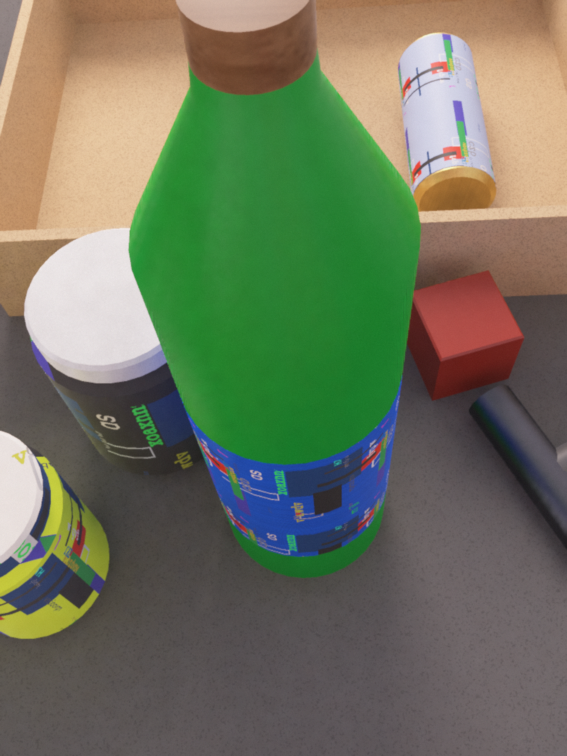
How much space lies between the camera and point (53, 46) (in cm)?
59.2

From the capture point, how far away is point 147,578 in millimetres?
419

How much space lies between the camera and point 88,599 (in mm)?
401

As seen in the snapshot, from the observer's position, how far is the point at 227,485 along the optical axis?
32.5 cm

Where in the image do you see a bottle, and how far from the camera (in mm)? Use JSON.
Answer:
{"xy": [279, 284], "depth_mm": 200}

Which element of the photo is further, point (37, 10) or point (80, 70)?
point (80, 70)

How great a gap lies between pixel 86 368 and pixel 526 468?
23.3 cm

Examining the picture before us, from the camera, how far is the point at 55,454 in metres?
0.459

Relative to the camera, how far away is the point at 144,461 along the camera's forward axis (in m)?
0.425

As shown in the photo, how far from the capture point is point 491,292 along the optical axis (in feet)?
1.434

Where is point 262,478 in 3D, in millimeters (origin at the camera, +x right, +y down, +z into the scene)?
(-8, 38, 294)

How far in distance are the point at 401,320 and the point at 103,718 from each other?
27.1cm

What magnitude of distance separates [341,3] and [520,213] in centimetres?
30.9

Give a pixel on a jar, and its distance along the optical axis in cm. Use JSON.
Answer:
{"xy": [108, 356], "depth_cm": 34.6}

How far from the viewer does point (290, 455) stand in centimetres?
27.2

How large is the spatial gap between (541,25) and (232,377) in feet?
1.716

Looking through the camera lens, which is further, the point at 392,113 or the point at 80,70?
the point at 80,70

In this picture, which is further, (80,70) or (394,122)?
(80,70)

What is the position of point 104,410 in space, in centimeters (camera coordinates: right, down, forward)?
(-8.6, 1.6, 37.2)
